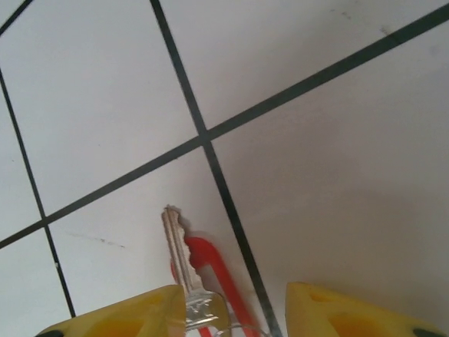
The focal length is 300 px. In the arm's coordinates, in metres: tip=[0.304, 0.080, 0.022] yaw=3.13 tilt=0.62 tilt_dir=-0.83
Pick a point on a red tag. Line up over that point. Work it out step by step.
Red tag: at (213, 265)
Spot straight below the gripper: (251, 286)
Gap right in the picture ≈ -0.013 m
Gap up in the picture ≈ 0.006 m
Picture right, in the arm's axes = (cos(yaw), sin(yaw)) = (cos(3.13), sin(3.13)) = (-1.000, 0.012)
Picture up, in the arm's axes = (-sin(yaw), cos(yaw)) = (-0.012, -1.000)
Move = gap right × picture right + gap up × picture up = -0.013 × (-1.000, 0.012) + 0.006 × (-0.012, -1.000) = (0.013, -0.006) m
Target = tip + move = (0.304, 0.080) + (0.013, -0.006) = (0.317, 0.074) m
Distance to move = √(0.013² + (-0.006)²) = 0.014 m
Lined up before moving (within 0.02 m)? 0.014 < 0.02, so yes
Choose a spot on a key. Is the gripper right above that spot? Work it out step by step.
Key: at (184, 265)
Spot straight below the gripper: (251, 286)
Gap right in the picture ≈ -0.026 m
Gap up in the picture ≈ 0.005 m
Picture right, in the arm's axes = (cos(yaw), sin(yaw)) = (cos(3.13), sin(3.13)) = (-1.000, 0.012)
Picture up, in the arm's axes = (-sin(yaw), cos(yaw)) = (-0.012, -1.000)
Move = gap right × picture right + gap up × picture up = -0.026 × (-1.000, 0.012) + 0.005 × (-0.012, -1.000) = (0.026, -0.005) m
Target = tip + move = (0.304, 0.080) + (0.026, -0.005) = (0.330, 0.075) m
Distance to move = √(0.026² + (-0.005)²) = 0.026 m
Lined up (within 0.02 m)? 0.026 ≥ 0.02, so no
